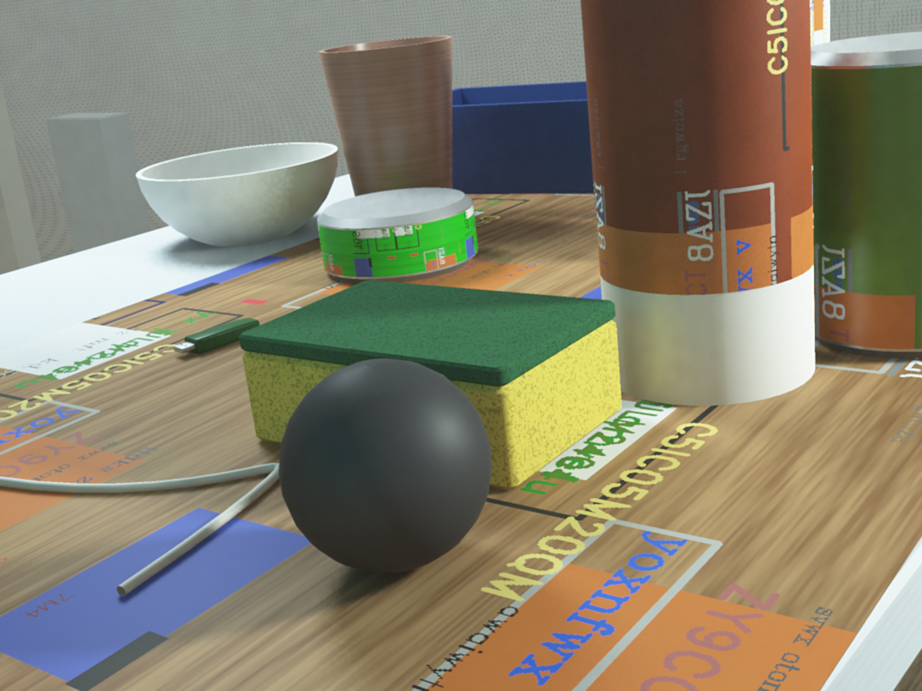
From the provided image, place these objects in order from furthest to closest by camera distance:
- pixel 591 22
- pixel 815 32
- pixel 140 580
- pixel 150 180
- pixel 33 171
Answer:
1. pixel 33 171
2. pixel 150 180
3. pixel 815 32
4. pixel 591 22
5. pixel 140 580

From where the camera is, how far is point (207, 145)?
3.68m

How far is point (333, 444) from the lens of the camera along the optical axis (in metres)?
0.29

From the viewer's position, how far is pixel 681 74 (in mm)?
369

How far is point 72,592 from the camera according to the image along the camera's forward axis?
0.32 meters

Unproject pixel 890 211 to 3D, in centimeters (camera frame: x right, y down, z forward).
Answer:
(15.0, -4.7, 40.7)

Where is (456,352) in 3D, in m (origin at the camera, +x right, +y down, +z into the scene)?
(-0.001, 0.002, 0.360)

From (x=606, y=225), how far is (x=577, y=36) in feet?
9.48

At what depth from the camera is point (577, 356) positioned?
0.38m

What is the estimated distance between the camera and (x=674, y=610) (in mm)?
282

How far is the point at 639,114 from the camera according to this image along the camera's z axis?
1.246 feet

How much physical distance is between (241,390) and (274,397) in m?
0.07

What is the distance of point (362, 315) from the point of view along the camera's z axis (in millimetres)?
410

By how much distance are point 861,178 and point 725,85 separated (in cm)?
7.4

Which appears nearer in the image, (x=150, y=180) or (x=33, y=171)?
(x=150, y=180)

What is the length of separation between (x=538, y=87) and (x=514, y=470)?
582mm

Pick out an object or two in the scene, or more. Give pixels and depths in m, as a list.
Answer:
- ball (385, 465): 0.284 m
- cup (393, 111): 0.686 m

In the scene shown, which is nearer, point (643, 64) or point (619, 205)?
point (643, 64)
